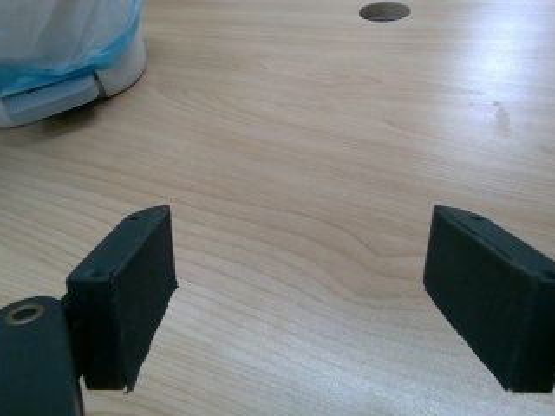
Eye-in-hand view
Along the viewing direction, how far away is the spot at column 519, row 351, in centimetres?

7.1 cm

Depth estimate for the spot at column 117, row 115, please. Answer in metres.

0.305 m

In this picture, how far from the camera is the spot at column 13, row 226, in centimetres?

23.1 cm

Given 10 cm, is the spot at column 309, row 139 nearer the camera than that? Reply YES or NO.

NO

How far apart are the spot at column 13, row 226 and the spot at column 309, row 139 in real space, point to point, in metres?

0.199 m

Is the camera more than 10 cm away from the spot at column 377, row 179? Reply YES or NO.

YES

